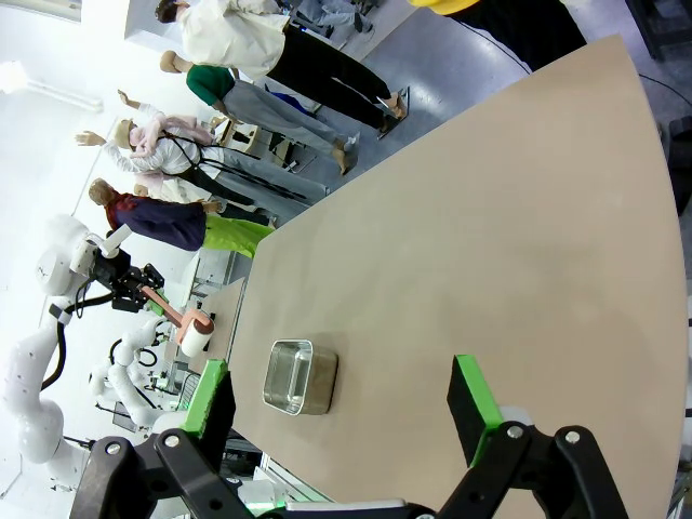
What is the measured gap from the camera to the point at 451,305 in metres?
0.464

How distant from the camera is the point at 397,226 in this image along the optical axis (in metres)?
0.618

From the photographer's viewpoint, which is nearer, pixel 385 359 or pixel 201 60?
pixel 385 359

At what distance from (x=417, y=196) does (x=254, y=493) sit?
87.1cm

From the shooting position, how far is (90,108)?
3.111 meters

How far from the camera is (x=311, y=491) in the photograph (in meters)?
0.817

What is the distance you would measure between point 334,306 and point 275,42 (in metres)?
1.628

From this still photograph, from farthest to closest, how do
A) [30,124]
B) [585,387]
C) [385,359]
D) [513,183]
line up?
[30,124]
[385,359]
[513,183]
[585,387]

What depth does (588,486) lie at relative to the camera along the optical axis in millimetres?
71

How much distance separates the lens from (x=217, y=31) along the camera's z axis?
5.278 feet

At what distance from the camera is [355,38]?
3489mm

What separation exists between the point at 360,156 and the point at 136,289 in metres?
2.303

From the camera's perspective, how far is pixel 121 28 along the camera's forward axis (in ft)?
8.626

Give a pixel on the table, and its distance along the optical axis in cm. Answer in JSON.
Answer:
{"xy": [487, 216], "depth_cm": 45.7}

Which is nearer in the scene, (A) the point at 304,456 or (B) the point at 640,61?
(A) the point at 304,456

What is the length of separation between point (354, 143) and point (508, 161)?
265.9cm

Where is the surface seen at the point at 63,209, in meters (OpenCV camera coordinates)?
(-2.660, -0.535, 2.967)

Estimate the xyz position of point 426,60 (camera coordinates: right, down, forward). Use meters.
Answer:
(0.539, -1.407, 2.384)
